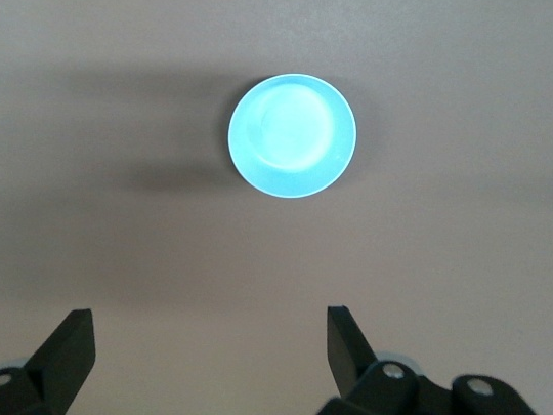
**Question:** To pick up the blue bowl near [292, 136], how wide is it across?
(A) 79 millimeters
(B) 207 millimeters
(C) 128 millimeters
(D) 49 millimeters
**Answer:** (C) 128 millimeters

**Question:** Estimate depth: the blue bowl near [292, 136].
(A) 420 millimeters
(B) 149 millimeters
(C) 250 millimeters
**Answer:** (A) 420 millimeters

